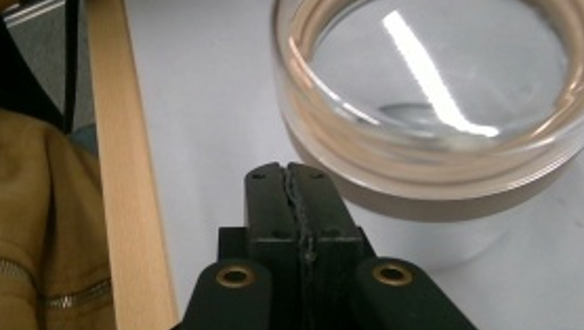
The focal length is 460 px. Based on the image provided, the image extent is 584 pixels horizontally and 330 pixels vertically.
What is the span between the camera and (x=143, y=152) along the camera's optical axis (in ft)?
0.760

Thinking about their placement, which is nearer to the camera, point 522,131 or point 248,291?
point 248,291

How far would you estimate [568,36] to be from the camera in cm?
11.3

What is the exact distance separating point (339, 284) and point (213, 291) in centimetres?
2.2

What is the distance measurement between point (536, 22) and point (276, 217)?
3.35 inches

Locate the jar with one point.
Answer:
(454, 53)

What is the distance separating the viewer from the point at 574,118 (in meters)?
0.104

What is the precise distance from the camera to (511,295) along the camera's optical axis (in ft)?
0.583

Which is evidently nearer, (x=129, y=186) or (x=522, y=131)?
(x=522, y=131)

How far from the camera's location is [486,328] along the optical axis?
17.5 centimetres

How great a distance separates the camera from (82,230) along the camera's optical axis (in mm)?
261

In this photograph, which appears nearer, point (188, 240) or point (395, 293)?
point (395, 293)

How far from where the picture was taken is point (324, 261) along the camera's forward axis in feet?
0.250

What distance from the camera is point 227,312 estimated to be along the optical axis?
6.2 cm

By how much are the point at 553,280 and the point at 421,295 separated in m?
0.137

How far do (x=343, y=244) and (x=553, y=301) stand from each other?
135 millimetres

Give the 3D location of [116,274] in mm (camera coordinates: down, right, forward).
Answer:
(51, -82, 206)

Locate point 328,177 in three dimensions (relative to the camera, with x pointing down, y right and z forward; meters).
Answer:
(0.003, 0.008, 0.102)
